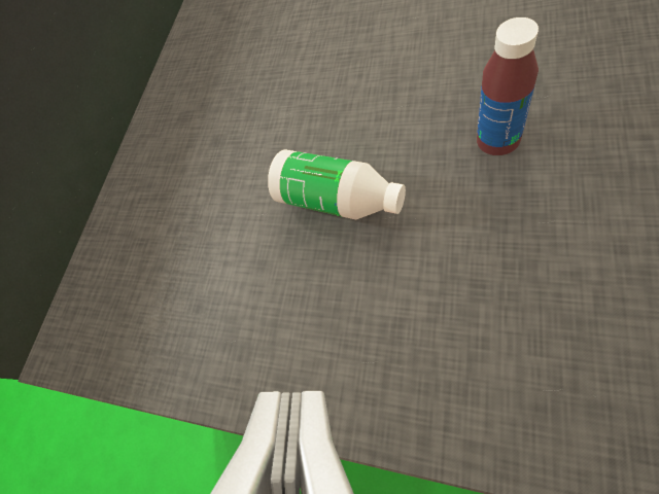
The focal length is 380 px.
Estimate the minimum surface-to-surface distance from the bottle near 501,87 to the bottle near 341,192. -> about 9.8 centimeters
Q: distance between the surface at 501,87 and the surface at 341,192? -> about 16.9 centimeters
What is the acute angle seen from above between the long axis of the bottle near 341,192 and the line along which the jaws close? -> about 23°
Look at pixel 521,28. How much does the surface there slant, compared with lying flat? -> about 0°
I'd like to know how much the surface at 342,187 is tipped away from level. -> about 27°
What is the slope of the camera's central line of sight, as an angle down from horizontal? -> about 62°
